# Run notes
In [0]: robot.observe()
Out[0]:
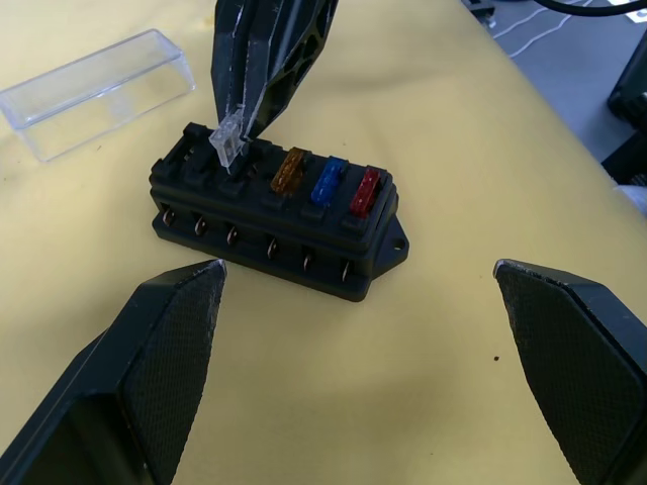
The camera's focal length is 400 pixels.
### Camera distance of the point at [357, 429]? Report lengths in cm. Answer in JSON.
{"value_cm": 12.8}

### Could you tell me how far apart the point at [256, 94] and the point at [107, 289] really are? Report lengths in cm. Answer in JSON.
{"value_cm": 9.9}

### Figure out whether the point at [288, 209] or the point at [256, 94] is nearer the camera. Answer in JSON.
{"value": "point at [256, 94]"}

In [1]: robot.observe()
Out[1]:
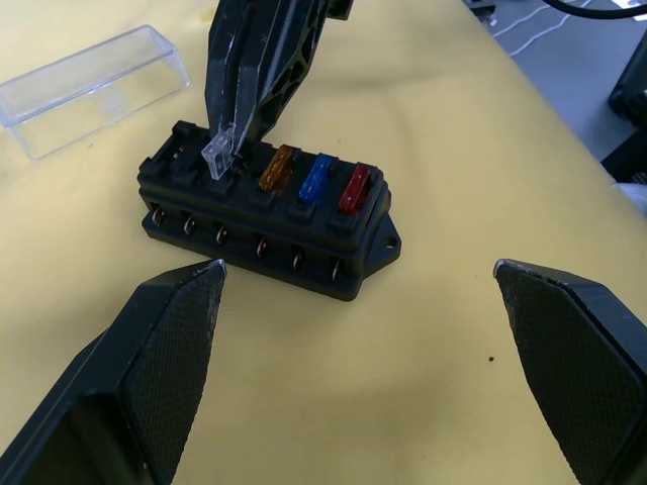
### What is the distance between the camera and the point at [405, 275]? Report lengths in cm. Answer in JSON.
{"value_cm": 16.1}

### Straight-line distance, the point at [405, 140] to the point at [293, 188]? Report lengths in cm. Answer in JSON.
{"value_cm": 8.3}

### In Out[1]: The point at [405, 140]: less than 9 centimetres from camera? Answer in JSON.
{"value": false}

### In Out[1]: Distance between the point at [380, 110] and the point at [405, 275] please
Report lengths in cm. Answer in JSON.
{"value_cm": 10.1}

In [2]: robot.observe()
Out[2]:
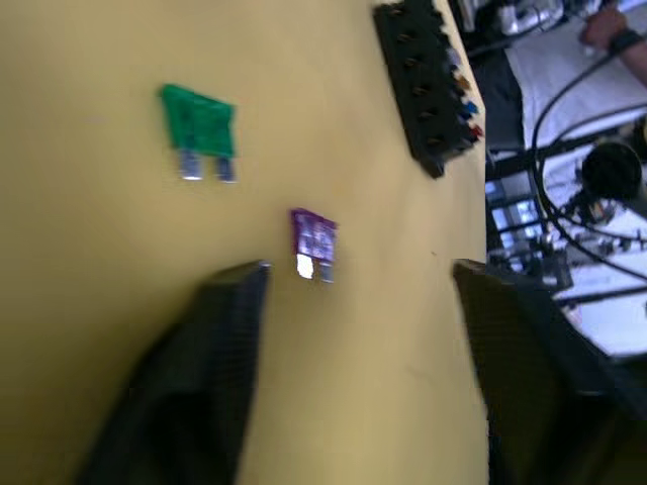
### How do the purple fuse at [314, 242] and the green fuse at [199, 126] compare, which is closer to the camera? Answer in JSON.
{"value": "green fuse"}

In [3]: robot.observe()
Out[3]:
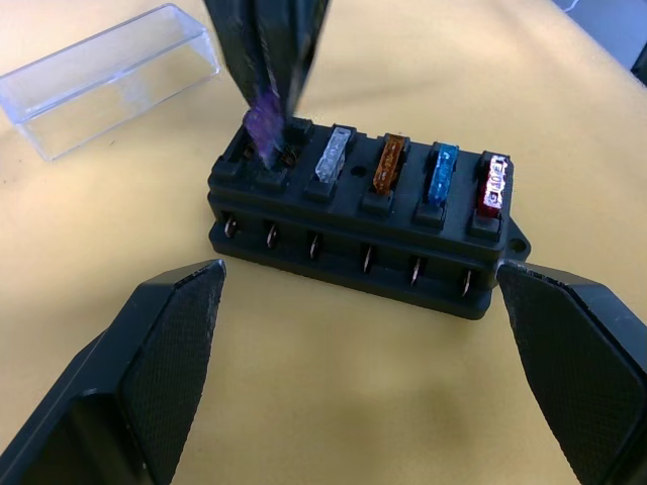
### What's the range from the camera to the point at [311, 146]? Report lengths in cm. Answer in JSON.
{"value_cm": 13.9}

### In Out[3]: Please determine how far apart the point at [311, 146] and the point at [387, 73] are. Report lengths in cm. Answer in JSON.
{"value_cm": 8.7}

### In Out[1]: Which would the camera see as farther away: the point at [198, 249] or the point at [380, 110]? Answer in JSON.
{"value": "point at [380, 110]"}

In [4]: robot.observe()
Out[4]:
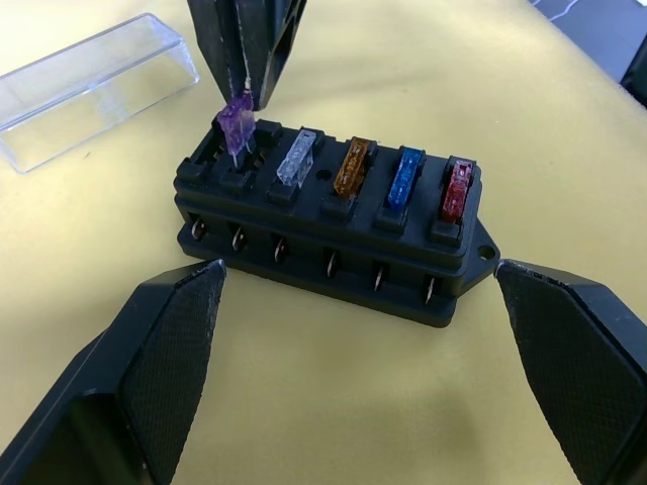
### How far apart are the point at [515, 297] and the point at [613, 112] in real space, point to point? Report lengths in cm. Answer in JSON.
{"value_cm": 14.4}

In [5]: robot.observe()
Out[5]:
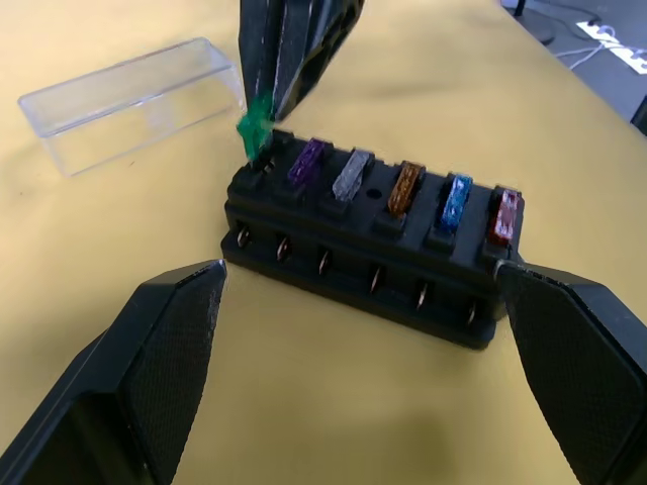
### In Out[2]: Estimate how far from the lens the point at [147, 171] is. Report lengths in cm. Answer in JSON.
{"value_cm": 8.3}

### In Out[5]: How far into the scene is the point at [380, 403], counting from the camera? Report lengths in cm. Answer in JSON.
{"value_cm": 11.9}

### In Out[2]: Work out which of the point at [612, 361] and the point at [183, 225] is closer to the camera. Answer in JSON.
{"value": "point at [612, 361]"}

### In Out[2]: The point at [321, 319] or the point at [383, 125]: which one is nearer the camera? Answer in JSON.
{"value": "point at [321, 319]"}

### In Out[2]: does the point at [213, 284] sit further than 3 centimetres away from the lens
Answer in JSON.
{"value": true}

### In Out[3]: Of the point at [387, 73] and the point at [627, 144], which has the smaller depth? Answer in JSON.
{"value": "point at [627, 144]"}

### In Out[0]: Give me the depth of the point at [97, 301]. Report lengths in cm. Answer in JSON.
{"value_cm": 15.8}

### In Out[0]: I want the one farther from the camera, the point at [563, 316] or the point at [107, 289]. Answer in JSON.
{"value": "point at [107, 289]"}

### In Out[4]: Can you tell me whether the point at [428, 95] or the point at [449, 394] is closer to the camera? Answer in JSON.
{"value": "point at [449, 394]"}

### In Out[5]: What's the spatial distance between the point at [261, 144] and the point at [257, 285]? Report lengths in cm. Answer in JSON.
{"value_cm": 5.0}

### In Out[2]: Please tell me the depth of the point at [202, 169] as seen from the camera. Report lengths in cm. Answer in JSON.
{"value_cm": 9.5}

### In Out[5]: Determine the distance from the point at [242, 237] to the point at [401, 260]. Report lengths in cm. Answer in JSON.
{"value_cm": 5.5}

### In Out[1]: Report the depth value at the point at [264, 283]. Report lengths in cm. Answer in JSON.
{"value_cm": 16.1}

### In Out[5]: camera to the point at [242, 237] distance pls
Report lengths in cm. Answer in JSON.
{"value_cm": 14.1}

